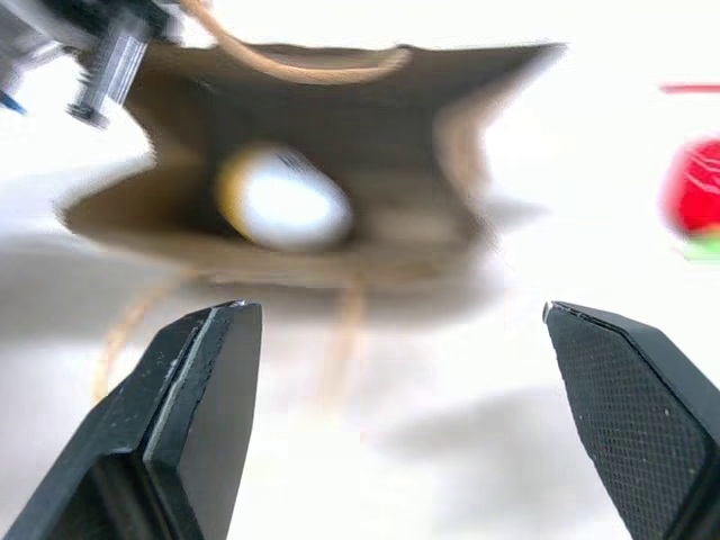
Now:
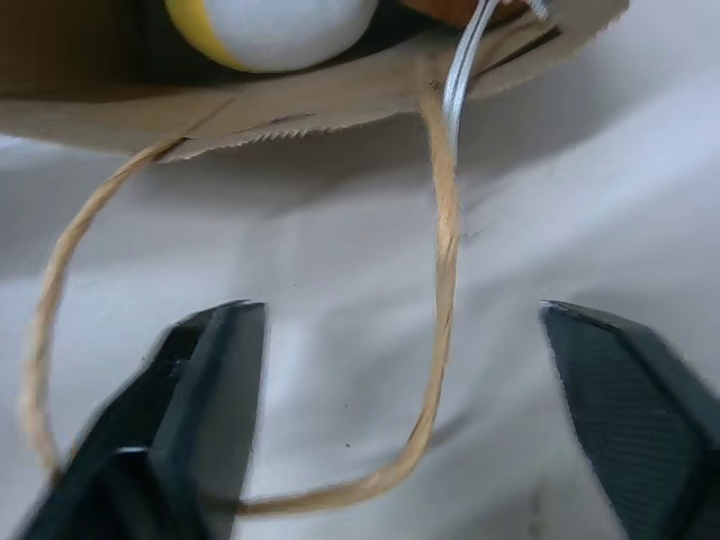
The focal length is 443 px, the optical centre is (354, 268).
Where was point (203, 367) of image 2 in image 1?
on the gripper
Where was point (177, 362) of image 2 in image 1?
on the gripper
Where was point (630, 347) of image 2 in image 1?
on the gripper
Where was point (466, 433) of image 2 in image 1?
out of view
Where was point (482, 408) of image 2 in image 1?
out of view
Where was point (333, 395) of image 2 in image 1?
out of view
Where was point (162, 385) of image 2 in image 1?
on the gripper
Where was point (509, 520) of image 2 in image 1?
out of view
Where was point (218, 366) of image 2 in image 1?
on the gripper
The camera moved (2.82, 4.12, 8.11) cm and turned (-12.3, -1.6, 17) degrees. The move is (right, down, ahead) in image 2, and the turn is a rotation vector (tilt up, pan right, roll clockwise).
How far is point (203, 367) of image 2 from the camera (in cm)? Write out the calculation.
In image 1: it moves with the camera, so can't triangulate
Depth by eye ~ 6.5 cm
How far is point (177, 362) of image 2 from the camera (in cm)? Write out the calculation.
In image 1: it moves with the camera, so can't triangulate
Depth by eye ~ 6.6 cm
